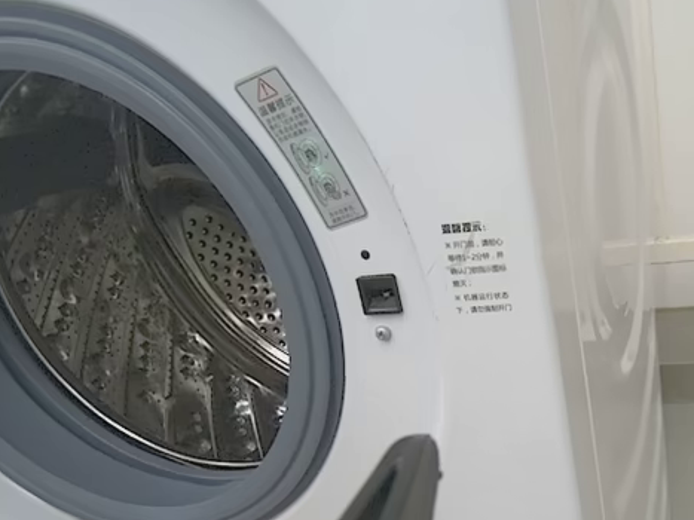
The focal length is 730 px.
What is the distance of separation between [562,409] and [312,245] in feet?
0.523

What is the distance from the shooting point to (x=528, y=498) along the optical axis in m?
0.385

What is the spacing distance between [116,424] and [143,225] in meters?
0.313

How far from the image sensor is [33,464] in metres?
0.578

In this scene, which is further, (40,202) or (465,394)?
(40,202)

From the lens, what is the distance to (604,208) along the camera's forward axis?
0.478 metres

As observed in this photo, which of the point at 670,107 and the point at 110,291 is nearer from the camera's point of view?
the point at 110,291

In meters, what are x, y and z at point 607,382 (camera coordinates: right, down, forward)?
(0.166, 0.078, 0.461)

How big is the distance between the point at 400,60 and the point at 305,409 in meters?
0.206

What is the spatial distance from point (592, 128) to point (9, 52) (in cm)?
31.4

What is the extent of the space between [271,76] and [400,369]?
0.159 meters

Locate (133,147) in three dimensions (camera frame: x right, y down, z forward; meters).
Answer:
(-0.215, -0.110, 0.889)

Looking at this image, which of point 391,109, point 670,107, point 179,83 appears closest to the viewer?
point 391,109

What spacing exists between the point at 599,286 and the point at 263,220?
20.1 cm

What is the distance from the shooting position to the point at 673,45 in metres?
1.202

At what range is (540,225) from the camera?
0.344m

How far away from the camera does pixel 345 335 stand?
428 millimetres

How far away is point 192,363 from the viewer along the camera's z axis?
86.8 cm

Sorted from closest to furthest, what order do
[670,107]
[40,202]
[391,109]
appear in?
[391,109]
[40,202]
[670,107]

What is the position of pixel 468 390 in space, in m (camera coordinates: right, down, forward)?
(0.060, 0.067, 0.381)

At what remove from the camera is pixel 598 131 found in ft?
1.532

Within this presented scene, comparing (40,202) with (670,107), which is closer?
(40,202)

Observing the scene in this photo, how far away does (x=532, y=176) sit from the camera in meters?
0.340
